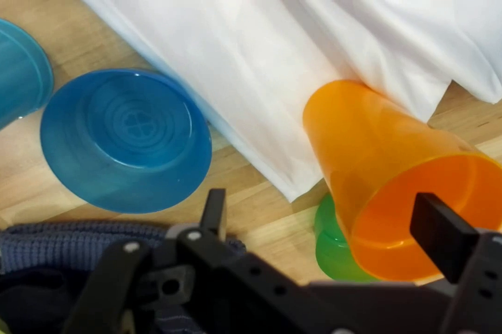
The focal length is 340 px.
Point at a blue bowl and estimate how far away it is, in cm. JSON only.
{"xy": [127, 137], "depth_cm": 28.8}
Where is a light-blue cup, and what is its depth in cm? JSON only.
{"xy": [7, 79], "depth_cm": 21.1}
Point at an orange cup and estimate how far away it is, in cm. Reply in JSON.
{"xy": [389, 159], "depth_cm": 16.9}
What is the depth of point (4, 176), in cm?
29.5
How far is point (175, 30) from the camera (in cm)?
24.8
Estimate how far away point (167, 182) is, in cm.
29.0
